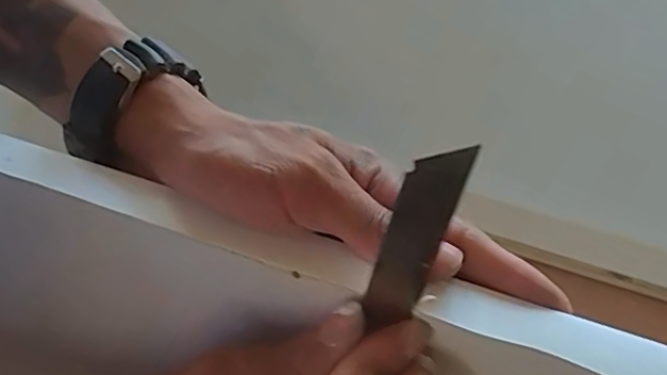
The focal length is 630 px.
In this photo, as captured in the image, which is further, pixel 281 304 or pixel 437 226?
pixel 281 304

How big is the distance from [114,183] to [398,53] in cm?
44.4

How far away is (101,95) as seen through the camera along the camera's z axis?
0.776 feet

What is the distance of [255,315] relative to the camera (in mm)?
233

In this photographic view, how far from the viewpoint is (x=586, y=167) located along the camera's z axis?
593 mm

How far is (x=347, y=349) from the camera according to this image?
0.641 feet

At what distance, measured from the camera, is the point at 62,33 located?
24.9 centimetres

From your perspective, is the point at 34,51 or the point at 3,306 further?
the point at 3,306

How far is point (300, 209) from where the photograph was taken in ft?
0.679

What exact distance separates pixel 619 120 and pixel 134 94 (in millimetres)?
456

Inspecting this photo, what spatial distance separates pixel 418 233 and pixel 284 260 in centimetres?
4.9

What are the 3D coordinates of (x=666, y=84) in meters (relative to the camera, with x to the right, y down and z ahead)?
(0.267, -0.082, 0.510)

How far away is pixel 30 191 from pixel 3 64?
0.237 ft

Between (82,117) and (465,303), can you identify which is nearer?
(465,303)

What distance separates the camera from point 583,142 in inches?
22.94

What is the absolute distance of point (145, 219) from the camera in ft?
0.711

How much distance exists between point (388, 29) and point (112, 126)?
16.53 inches

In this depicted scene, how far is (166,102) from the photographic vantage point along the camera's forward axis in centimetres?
23.2

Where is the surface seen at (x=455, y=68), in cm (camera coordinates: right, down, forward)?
(11.7, -11.4, 60.5)

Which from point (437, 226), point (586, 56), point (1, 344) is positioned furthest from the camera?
point (586, 56)

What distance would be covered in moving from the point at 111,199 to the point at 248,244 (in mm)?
53

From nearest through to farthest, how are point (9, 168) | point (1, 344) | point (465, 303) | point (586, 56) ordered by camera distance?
point (465, 303) → point (9, 168) → point (1, 344) → point (586, 56)

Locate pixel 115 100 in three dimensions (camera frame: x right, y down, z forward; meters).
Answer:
(-0.083, -0.033, 0.236)
